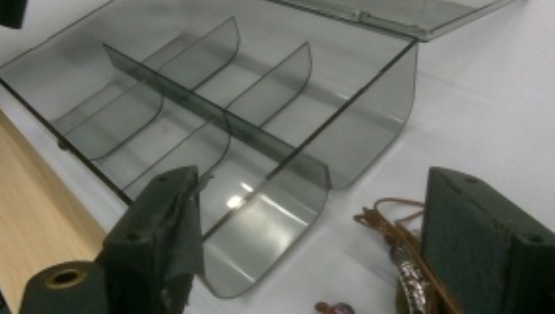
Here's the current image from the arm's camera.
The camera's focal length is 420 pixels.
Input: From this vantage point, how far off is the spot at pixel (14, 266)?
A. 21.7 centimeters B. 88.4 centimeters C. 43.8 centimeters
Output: A. 21.7 centimeters
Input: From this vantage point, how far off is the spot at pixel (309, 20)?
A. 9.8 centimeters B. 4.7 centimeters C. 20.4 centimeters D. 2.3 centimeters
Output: C. 20.4 centimeters
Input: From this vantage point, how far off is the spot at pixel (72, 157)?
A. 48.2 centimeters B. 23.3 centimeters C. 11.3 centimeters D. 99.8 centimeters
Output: B. 23.3 centimeters
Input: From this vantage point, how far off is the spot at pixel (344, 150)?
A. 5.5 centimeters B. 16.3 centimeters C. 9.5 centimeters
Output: B. 16.3 centimeters
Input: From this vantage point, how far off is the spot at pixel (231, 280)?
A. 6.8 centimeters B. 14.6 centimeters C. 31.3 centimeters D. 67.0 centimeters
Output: B. 14.6 centimeters
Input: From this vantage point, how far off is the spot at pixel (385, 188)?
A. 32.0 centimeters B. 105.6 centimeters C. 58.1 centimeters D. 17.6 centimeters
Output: D. 17.6 centimeters
